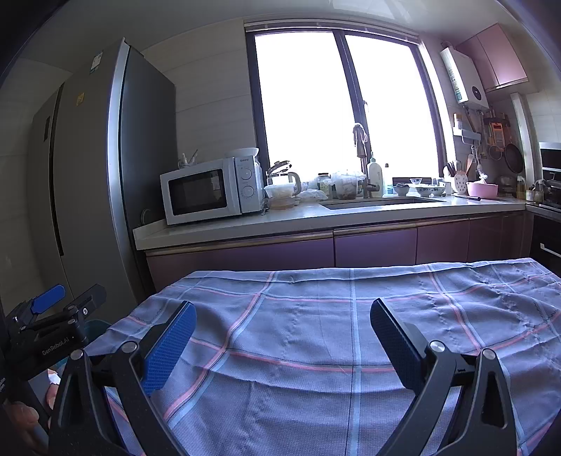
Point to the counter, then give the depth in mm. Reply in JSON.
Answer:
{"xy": [316, 219], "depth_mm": 696}

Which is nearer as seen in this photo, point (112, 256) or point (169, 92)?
point (112, 256)

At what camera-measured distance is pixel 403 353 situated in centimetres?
7.1

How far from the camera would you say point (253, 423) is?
0.146 meters

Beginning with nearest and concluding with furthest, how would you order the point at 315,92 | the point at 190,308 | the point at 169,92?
the point at 190,308
the point at 169,92
the point at 315,92

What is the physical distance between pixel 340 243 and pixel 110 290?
3.065 feet

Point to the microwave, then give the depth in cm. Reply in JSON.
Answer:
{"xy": [210, 191], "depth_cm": 86.7}

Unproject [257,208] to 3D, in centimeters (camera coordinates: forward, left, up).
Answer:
(90.4, 10.5, 14.6)

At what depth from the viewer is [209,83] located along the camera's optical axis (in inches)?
41.29

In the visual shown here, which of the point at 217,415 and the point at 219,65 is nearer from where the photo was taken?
the point at 217,415

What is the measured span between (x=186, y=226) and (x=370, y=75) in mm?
1603

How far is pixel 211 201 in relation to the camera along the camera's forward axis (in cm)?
87.9

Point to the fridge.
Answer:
[102, 168]

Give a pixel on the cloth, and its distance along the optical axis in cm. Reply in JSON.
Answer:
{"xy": [316, 333], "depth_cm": 27.3}

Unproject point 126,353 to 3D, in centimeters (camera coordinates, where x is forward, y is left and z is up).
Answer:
(6.0, 6.1, -4.3)

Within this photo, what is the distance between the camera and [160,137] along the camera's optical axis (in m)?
0.932

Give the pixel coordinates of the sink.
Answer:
[382,202]

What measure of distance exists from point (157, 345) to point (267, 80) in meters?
1.576

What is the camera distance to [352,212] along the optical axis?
27.89 inches

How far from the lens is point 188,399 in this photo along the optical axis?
6.70 inches

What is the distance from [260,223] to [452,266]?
56.6 centimetres

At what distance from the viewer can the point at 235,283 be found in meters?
0.448
